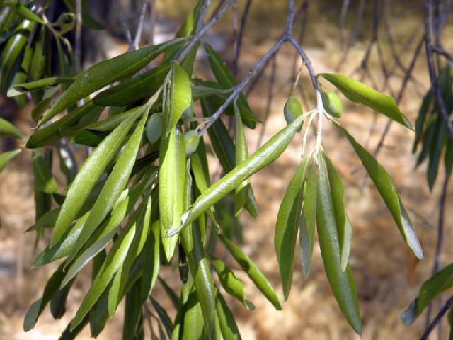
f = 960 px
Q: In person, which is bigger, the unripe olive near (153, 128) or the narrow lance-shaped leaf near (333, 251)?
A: The narrow lance-shaped leaf
